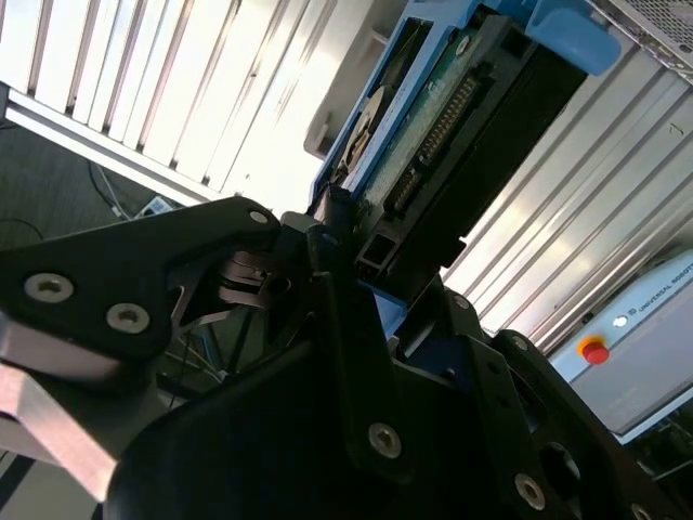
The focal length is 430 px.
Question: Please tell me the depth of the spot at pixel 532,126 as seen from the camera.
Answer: 10 centimetres or so.

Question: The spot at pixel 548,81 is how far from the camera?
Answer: 10 centimetres from the camera.

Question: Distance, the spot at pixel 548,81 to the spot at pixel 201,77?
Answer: Close to 43 centimetres.

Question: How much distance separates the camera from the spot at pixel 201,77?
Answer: The camera is 44 centimetres from the spot at pixel 201,77.

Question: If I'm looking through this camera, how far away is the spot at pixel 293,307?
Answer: It's 11 centimetres away.

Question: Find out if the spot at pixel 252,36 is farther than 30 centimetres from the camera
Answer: yes

